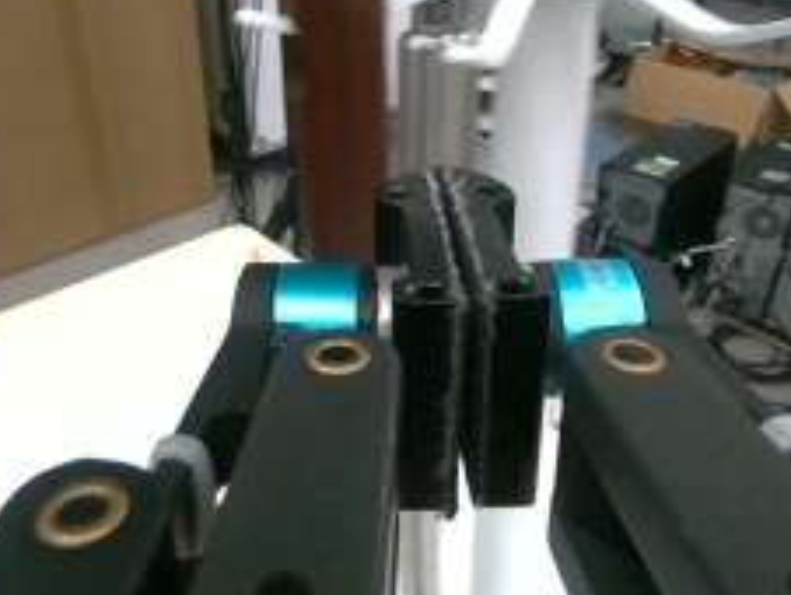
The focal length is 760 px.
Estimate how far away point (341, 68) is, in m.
0.15
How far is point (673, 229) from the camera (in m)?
1.76
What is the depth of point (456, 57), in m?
0.17
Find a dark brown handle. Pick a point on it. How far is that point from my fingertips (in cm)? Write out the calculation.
Where the fingertips would meet: pixel (418, 249), depth ≈ 11.2 cm
Dark brown handle: pixel (337, 85), depth ≈ 15.0 cm
Forward = object depth - fingertip depth = 15.0 - 11.2 = 3.8 cm
Right of the fingertips ≈ -1.3 cm
Down from the fingertips ≈ -3.0 cm
Distance = √(forward² + right² + down²) = √(3.8² + (-1.3)² + (-3.0)²) = 5.0 cm
